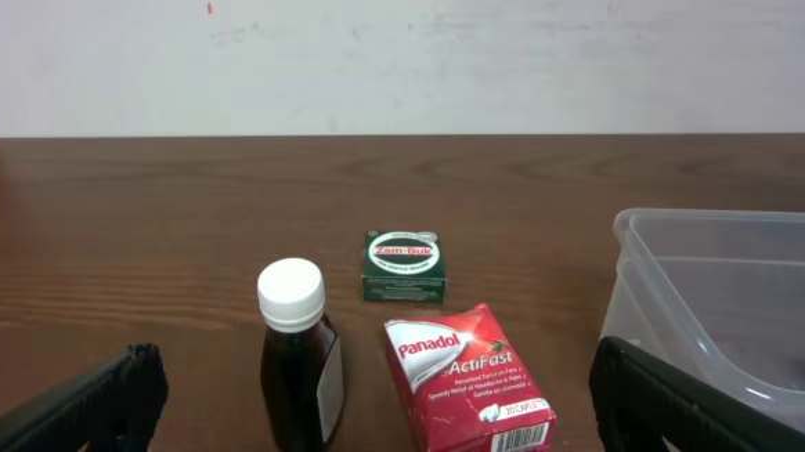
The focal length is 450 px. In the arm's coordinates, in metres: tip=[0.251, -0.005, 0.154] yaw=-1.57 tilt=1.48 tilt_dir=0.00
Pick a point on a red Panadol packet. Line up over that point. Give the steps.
Red Panadol packet: at (479, 409)
Where the gripper would land: below the picture
Gap right in the picture ~ 0.058 m
Gap up in the picture ~ 0.077 m
Picture right, in the arm's axes = (cos(yaw), sin(yaw)) = (cos(-1.57), sin(-1.57)) = (0.001, -1.000)
Picture up, in the arm's axes = (-sin(yaw), cos(yaw)) = (1.000, 0.001)
Move = gap right * picture right + gap up * picture up = 0.058 * (0.001, -1.000) + 0.077 * (1.000, 0.001) = (0.077, -0.058) m
Goal = tip + move = (0.251, -0.005) + (0.077, -0.058) = (0.328, -0.063) m
Length of the move = sqrt(0.077**2 + (-0.058)**2) = 0.096 m
Lined up before moving (within 0.02 m)? 0.096 >= 0.02, so no
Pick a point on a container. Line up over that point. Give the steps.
Container: at (710, 292)
Where the gripper would land: below the picture
Gap right in the picture ~ 0.214 m
Gap up in the picture ~ 0.145 m
Picture right, in the arm's axes = (cos(yaw), sin(yaw)) = (cos(-1.57), sin(-1.57)) = (0.001, -1.000)
Picture up, in the arm's axes = (-sin(yaw), cos(yaw)) = (1.000, 0.001)
Move = gap right * picture right + gap up * picture up = 0.214 * (0.001, -1.000) + 0.145 * (1.000, 0.001) = (0.145, -0.214) m
Goal = tip + move = (0.251, -0.005) + (0.145, -0.214) = (0.396, -0.219) m
Length of the move = sqrt(0.145**2 + (-0.214)**2) = 0.258 m
Lined up before moving (within 0.02 m)? 0.258 >= 0.02, so no
